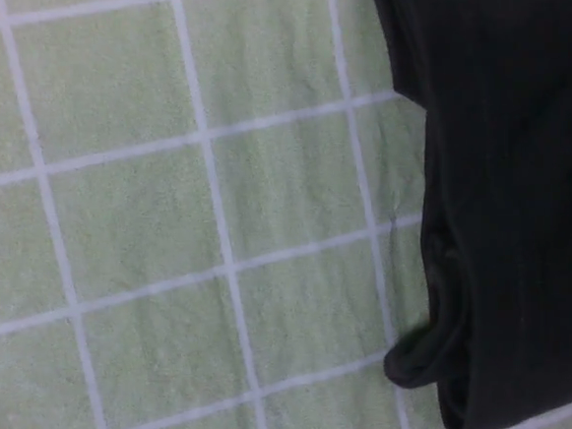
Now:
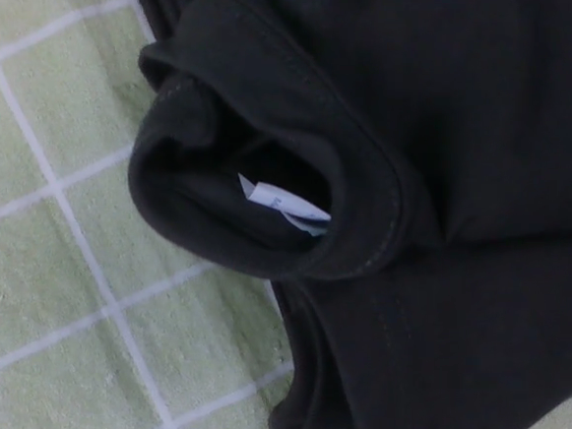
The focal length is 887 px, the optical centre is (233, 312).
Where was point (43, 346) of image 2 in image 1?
[184, 421]
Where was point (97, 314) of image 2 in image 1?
[240, 397]
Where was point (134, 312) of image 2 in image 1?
[272, 400]
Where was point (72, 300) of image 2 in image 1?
[220, 380]
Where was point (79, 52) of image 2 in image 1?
[284, 146]
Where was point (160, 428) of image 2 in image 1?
out of view
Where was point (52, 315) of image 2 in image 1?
[199, 392]
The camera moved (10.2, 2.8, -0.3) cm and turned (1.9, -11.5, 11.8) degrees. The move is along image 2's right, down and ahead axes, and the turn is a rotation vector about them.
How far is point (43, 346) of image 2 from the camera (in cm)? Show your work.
Same point in image 1: (184, 421)
Lens distortion: small
With the camera's turn undone = (184, 421) rotated by (-1.9, 11.5, -11.8) degrees = (389, 442)
Disparity in x = 389 - 43 = 346 px
Pixels from centre = 389 - 233 = 156 px
Depth = (focal length * move right - pixels from centre * move ahead) / disparity = (887 * 10.2 - 156 * (-0.3)) / 346 = (9047.4 - (-46.8)) / 346 = 9094.2 / 346 = 26.3 cm
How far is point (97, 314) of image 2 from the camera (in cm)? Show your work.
Same point in image 1: (240, 397)
Lens distortion: small
With the camera's turn undone = (240, 397) rotated by (-1.9, 11.5, -11.8) degrees = (441, 407)
Disparity in x = 441 - 97 = 344 px
Pixels from centre = 441 - 233 = 208 px
Depth = (focal length * move right - pixels from centre * move ahead) / disparity = (887 * 10.2 - 208 * (-0.3)) / 344 = (9047.4 - (-62.4)) / 344 = 9109.8 / 344 = 26.5 cm
